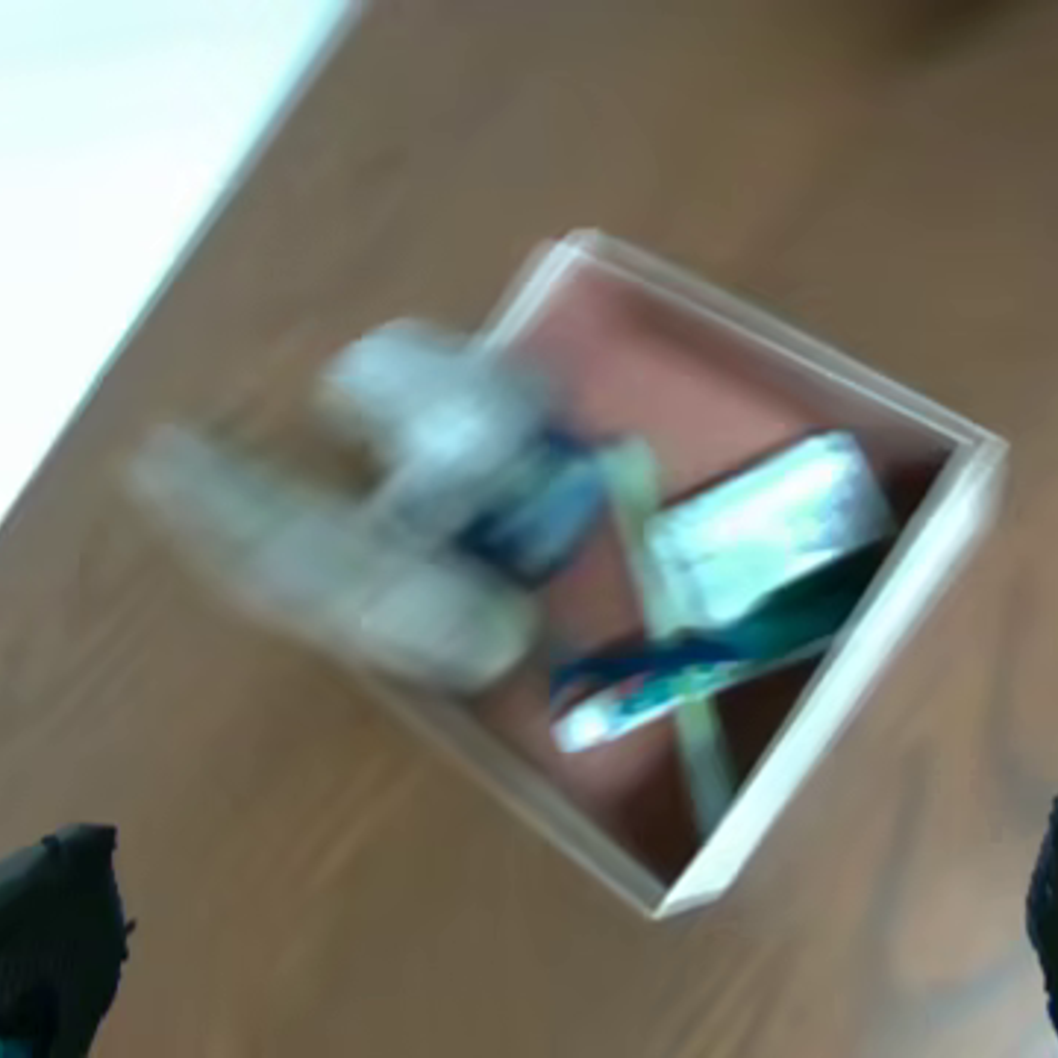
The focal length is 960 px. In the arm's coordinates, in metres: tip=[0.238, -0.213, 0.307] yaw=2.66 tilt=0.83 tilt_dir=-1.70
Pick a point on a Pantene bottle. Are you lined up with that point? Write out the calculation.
Pantene bottle: at (389, 603)
Going straight down, the gripper lands at: (836, 848)
Offset right in the picture: about -0.130 m
Offset up in the picture: about 0.079 m
Picture right, in the arm's axes = (cos(yaw), sin(yaw)) = (cos(2.66), sin(2.66)) = (-0.886, 0.463)
Picture up, in the arm's axes = (-sin(yaw), cos(yaw)) = (-0.463, -0.886)
Move = offset right * picture right + offset up * picture up = -0.130 * (-0.886, 0.463) + 0.079 * (-0.463, -0.886) = (0.079, -0.130) m
Goal = tip + move = (0.238, -0.213) + (0.079, -0.130) = (0.317, -0.343) m
Distance to move = sqrt(0.079^2 + (-0.130)^2) = 0.152 m
Lined up (within 0.02 m)? 0.152 >= 0.02, so no
